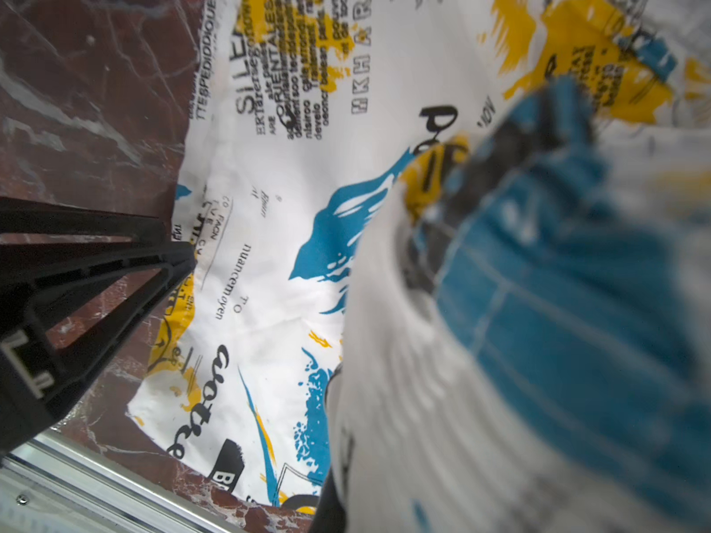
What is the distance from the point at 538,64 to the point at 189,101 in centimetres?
16.4

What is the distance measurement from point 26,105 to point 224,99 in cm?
11.5

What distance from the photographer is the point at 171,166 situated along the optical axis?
16.6 centimetres

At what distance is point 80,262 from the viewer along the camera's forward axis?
0.107 m

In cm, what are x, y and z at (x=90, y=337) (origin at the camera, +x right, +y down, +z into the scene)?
(-11.1, 2.8, 12.8)

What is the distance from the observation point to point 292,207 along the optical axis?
0.153 metres

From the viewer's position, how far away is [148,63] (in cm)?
15.2

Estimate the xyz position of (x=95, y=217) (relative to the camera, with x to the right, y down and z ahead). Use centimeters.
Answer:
(-11.7, -2.1, 13.8)

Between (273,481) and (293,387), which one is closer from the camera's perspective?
(293,387)

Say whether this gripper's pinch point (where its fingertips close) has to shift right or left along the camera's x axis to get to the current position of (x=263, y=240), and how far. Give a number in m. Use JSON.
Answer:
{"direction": "left", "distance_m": 0.050}

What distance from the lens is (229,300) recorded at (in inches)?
6.85

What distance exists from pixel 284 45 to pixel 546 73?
4.50 inches

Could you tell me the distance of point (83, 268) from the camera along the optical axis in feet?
0.354

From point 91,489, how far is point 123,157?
27.0cm

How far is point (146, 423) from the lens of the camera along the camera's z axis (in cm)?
20.1

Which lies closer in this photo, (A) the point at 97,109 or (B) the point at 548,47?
(B) the point at 548,47

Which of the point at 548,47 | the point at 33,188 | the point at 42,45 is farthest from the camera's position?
the point at 33,188

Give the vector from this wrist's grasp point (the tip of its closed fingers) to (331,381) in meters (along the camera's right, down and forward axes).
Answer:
(-0.014, 0.005, 0.062)

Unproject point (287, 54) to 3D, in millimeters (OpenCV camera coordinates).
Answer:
(-31, -90, 136)

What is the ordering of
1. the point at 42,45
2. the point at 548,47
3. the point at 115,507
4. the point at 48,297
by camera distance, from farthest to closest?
1. the point at 115,507
2. the point at 42,45
3. the point at 548,47
4. the point at 48,297

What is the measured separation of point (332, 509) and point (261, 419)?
144mm

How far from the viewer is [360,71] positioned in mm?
133

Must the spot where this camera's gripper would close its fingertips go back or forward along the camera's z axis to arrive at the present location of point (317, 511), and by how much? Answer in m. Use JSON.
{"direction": "back", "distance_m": 0.030}

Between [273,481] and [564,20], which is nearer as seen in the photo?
[564,20]

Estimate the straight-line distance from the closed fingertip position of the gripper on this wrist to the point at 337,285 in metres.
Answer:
0.074

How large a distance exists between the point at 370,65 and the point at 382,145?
32 mm

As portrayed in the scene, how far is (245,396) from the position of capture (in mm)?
186
